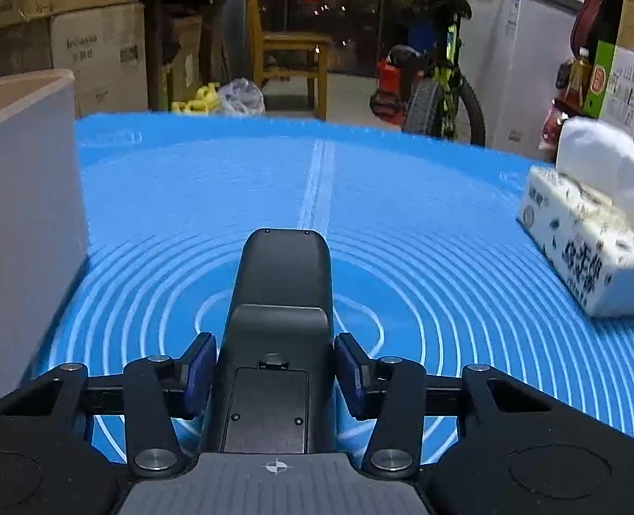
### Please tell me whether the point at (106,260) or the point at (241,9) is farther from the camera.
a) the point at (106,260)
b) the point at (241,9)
b

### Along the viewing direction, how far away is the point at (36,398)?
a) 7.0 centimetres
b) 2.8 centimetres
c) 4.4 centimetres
a

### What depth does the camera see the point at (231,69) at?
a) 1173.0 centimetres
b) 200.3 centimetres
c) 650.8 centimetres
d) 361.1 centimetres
b

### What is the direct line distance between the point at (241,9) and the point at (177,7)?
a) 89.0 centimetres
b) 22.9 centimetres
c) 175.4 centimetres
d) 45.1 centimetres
a

